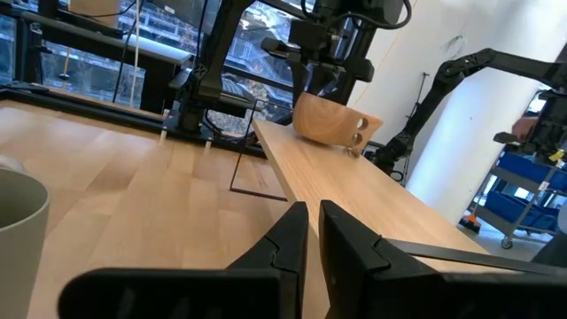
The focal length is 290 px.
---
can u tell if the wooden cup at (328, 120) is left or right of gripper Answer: Right.
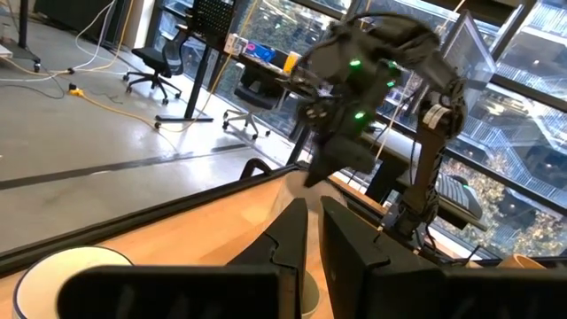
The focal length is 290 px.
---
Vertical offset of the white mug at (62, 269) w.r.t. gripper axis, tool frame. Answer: That's 0.117 metres down, gripper frame.
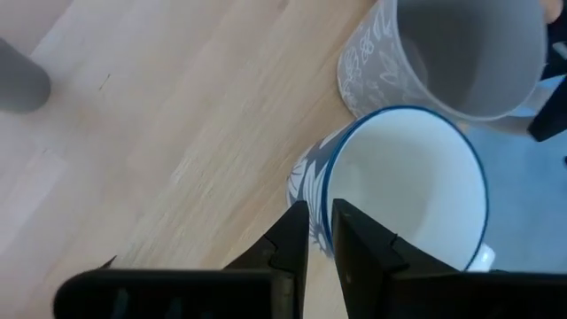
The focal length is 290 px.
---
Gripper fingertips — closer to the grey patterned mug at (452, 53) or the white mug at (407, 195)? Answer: Pretty sure it's the white mug.
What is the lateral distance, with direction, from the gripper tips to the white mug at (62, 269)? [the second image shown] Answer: 0.205 metres left, approximately.
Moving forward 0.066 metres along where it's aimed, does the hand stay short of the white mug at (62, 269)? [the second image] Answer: Yes.
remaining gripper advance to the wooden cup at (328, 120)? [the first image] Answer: About 0.356 metres.
